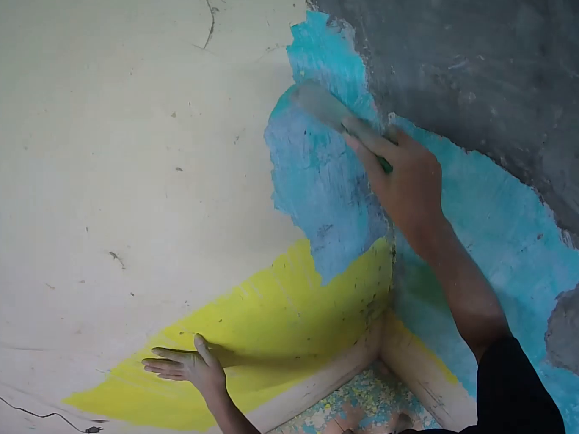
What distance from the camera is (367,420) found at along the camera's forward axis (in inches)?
43.86

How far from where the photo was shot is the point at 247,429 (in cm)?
37.5

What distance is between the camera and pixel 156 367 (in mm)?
381

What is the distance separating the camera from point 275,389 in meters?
0.750

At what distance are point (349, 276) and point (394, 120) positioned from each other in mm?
356

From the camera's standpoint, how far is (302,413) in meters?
1.224

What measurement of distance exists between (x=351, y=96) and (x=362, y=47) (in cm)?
7.7

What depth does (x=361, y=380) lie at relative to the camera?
1.294 meters

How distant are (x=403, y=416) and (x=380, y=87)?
5.336ft

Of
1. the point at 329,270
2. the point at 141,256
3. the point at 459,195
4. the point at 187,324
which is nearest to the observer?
the point at 141,256

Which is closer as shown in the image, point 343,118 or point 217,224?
point 343,118

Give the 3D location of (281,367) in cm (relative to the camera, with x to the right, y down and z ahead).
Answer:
(-1.6, 43.7, 66.7)

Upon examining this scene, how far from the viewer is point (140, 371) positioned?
1.241 ft

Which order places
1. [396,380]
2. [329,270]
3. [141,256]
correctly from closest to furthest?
[141,256], [329,270], [396,380]

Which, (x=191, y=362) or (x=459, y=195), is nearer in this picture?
(x=459, y=195)

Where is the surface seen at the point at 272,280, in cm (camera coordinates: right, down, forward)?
(-2.9, 11.1, 44.3)

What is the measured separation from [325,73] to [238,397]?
2.730 ft

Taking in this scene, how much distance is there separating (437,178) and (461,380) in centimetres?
79.4

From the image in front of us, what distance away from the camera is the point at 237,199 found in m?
0.323

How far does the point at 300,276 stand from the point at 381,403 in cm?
130.8

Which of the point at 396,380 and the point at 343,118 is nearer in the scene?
the point at 343,118

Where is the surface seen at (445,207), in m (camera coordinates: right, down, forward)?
(0.270, -0.020, 0.390)

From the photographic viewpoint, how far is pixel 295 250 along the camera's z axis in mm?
433
